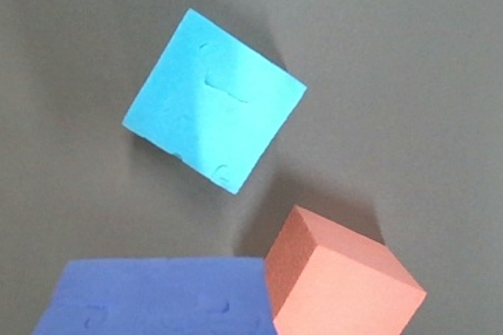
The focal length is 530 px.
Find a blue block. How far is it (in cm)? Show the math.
Pixel: (213, 102)
Endpoints: (155, 65), (269, 141)
Size in pixels = √((269 - 155)² + (141 - 65)²) = 137 px
Physical size ≈ 6.0 cm
Depth = focal length × physical size / size in pixels = 530 × 6.0 / 137 = 23.2 cm
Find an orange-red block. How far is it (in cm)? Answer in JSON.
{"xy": [345, 298], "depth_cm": 25.9}
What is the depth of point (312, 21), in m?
0.279
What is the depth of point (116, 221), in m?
0.312
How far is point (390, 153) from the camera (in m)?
0.299
